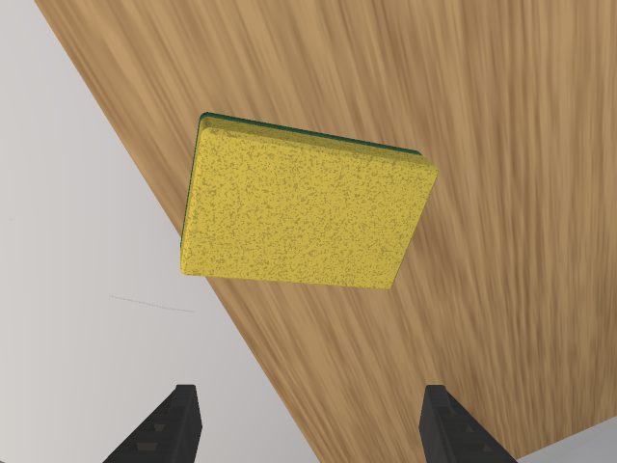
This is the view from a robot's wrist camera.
Along the camera's viewing axis, the sponge at pixel 300,205 is 21.9 cm out.
Of the spot at 374,13 and the spot at 563,149, the camera is farther from the spot at 563,149.
The depth of the spot at 438,225 is 27.5 cm.
